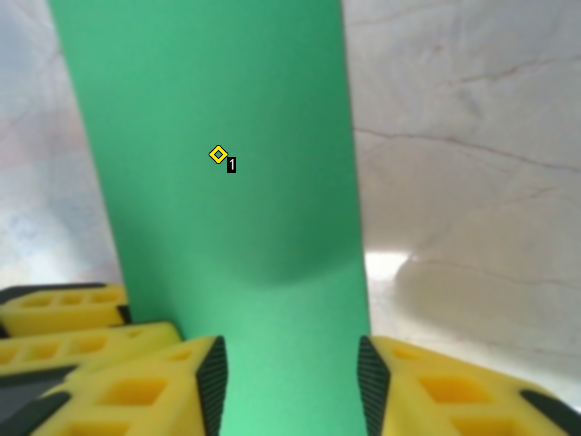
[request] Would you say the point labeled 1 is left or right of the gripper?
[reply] Left
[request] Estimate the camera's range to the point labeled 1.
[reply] 11.1 cm
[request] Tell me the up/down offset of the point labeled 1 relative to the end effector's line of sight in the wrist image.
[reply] 4.1 cm up
